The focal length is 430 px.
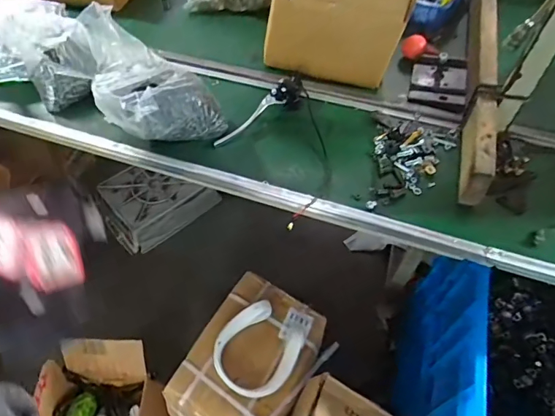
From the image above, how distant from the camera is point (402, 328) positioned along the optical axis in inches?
48.98

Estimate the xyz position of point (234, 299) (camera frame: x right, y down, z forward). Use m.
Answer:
(-0.104, 0.212, 1.008)

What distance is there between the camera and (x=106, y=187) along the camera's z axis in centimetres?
140.2

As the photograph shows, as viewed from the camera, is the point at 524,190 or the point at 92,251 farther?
the point at 92,251

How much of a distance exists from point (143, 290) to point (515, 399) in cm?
124.2

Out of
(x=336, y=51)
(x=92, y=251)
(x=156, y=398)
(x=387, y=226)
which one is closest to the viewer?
(x=387, y=226)

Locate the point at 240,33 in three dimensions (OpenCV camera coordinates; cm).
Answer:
(-8.6, -39.7, 94.8)

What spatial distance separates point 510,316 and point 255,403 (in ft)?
1.661

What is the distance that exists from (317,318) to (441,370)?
26.8 cm

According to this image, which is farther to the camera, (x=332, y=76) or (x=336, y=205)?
(x=332, y=76)

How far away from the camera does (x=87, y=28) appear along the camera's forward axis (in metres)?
0.760

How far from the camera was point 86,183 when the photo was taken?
4.915 feet

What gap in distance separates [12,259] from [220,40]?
32.96 inches

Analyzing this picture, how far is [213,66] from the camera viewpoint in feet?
2.931

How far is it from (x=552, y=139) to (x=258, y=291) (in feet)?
2.167

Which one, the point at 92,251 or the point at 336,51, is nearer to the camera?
the point at 336,51

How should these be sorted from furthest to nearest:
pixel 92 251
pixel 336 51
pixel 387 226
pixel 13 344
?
1. pixel 92 251
2. pixel 13 344
3. pixel 336 51
4. pixel 387 226

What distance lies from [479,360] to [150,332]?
1.210 meters

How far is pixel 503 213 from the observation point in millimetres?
729

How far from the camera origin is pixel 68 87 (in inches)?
30.82

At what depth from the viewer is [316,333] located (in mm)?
1013

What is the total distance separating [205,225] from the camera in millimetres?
1656

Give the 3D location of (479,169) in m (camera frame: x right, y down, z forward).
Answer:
(0.297, -0.060, 0.675)
